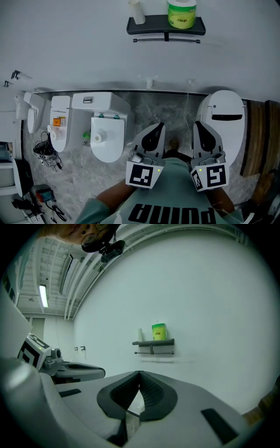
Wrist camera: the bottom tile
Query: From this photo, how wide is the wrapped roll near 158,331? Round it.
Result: Best guess: 0.09 meters.
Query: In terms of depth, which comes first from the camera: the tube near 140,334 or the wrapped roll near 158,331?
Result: The wrapped roll is closer.
